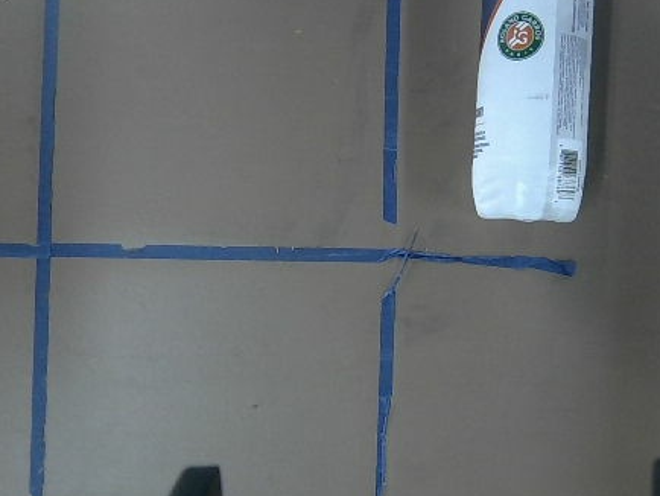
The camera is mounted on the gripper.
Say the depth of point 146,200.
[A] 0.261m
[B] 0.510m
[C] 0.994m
[B]
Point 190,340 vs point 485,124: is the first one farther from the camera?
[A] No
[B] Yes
[B]
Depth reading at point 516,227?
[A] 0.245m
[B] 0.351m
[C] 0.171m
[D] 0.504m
[D]
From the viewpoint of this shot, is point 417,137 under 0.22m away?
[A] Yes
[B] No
[B]
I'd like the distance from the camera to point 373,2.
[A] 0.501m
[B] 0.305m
[A]
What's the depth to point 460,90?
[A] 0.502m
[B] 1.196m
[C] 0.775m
[A]
